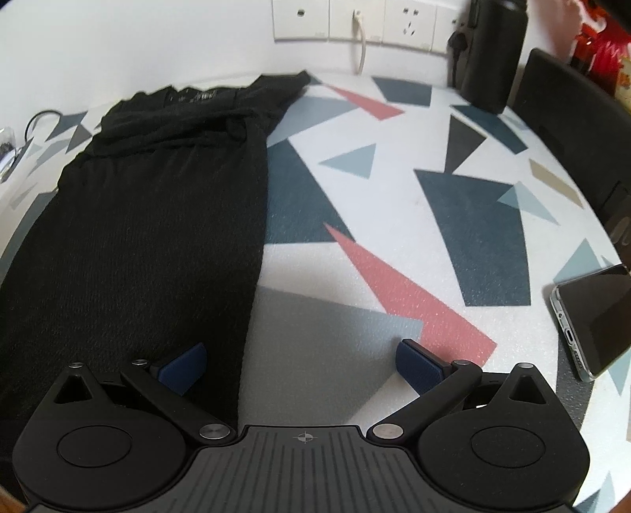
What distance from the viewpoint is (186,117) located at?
0.841 feet

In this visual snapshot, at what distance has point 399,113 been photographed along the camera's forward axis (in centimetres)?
31.7

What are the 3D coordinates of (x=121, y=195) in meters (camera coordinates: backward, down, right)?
(-0.233, -0.074, -0.165)

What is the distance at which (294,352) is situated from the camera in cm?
16.0

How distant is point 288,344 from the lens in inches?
6.39

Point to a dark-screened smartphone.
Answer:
(596,316)

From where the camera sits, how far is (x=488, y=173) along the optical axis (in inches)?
9.88

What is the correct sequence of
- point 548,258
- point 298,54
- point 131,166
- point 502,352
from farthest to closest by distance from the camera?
point 298,54 > point 131,166 > point 548,258 > point 502,352

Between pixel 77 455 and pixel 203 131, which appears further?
pixel 203 131

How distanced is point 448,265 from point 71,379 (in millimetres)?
215

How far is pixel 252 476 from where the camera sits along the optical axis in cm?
4.5

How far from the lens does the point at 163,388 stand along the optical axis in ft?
0.242

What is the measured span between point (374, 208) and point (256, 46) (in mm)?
375

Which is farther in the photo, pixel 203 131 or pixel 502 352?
pixel 203 131

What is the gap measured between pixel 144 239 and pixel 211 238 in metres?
0.055

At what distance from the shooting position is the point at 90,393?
0.062m

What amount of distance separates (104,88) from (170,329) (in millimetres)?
552

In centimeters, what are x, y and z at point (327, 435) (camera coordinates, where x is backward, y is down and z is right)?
(-5.7, 3.4, 0.6)
